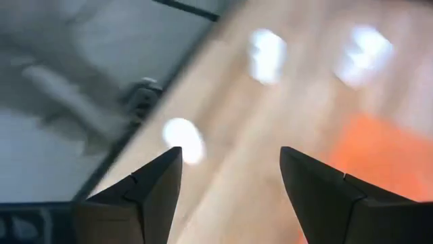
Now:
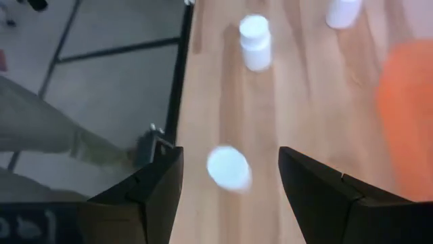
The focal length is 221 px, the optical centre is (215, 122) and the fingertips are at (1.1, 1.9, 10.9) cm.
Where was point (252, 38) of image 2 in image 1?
[260, 51]
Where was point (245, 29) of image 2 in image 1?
[259, 41]
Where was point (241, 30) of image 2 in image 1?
[254, 40]
